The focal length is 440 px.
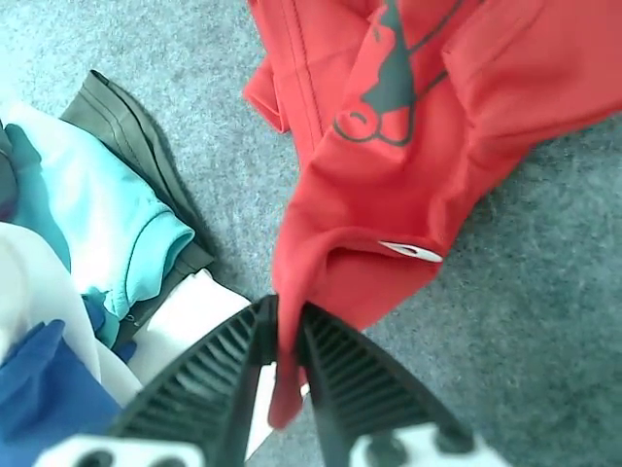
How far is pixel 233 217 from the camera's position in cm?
26.6

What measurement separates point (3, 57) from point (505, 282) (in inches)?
15.95

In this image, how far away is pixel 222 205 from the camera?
10.61 inches

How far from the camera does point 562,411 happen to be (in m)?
0.20

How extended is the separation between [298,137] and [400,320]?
0.356ft

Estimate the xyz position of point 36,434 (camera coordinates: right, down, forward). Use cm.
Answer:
(-10.7, 7.8, 17.1)

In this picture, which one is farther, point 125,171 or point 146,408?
point 125,171

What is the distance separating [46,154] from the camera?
27.3 cm

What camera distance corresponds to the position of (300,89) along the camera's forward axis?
22.6cm

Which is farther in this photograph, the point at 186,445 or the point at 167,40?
the point at 167,40

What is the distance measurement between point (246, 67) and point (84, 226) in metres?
0.14

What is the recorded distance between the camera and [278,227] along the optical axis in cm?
25.6

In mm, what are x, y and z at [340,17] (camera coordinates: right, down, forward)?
(16, -113, 229)

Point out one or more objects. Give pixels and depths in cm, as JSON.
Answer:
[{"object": "white garment", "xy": [200, 312], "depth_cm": 25.0}]

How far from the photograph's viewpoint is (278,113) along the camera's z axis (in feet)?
0.82

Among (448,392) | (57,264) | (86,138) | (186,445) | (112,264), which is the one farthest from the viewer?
(86,138)

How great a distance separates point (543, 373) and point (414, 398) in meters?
0.15

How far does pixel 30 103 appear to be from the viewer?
1.097ft
